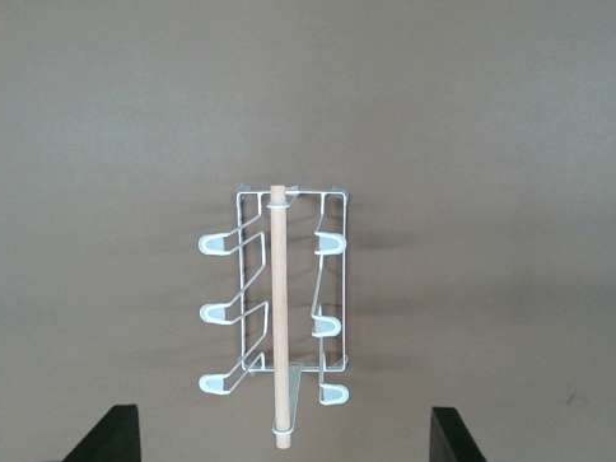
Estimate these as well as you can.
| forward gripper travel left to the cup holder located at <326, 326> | 0.301 m |
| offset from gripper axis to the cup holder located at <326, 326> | Right by 0.020 m and down by 0.037 m |
